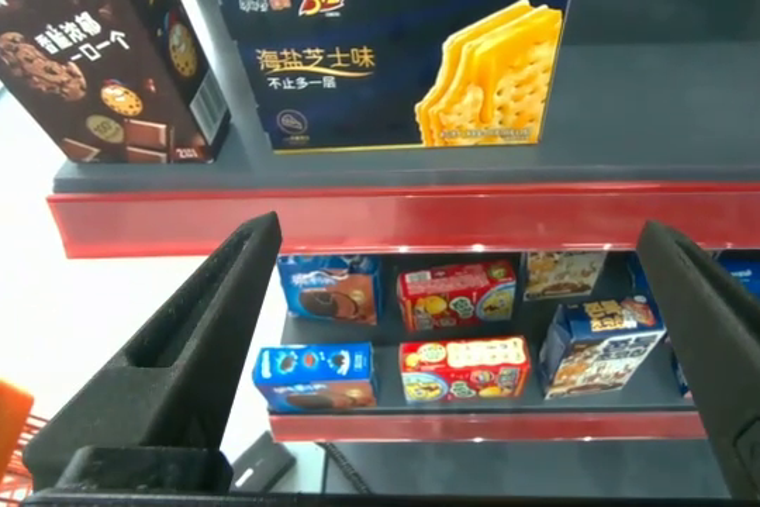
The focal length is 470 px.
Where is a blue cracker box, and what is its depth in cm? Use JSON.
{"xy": [394, 71], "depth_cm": 22.6}
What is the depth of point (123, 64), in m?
0.22
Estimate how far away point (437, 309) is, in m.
0.60
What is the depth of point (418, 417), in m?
0.59
